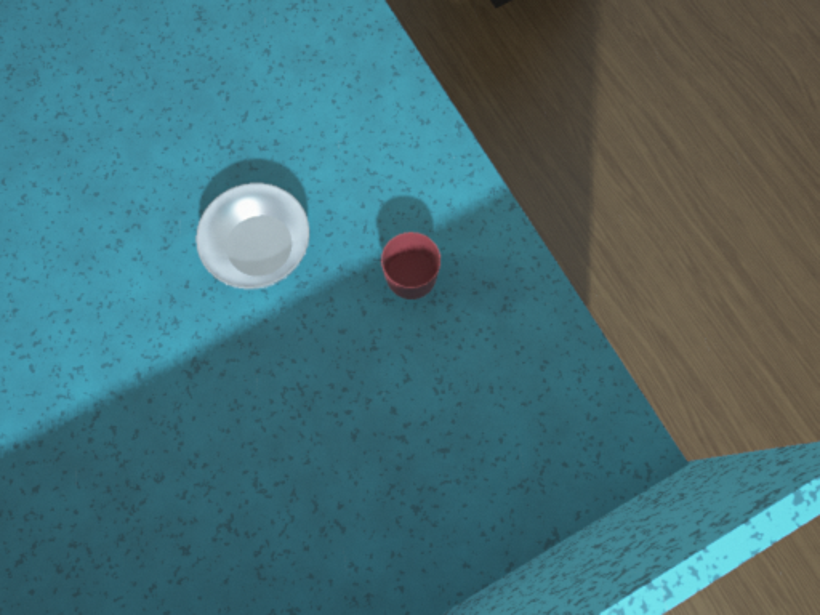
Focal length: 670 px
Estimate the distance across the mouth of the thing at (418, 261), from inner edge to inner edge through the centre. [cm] around 7 cm
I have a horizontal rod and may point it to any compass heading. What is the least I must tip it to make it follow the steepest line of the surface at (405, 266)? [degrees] around 0°
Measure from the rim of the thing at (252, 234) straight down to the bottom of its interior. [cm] around 4 cm
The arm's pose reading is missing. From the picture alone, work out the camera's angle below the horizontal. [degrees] around 74°
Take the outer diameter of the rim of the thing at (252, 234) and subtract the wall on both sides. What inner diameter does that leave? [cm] around 14 cm
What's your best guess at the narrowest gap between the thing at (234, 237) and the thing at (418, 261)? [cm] around 10 cm
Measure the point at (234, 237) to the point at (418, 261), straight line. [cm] around 25 cm
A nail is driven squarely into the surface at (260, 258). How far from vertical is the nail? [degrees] around 0°
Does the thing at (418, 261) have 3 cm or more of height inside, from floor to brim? yes
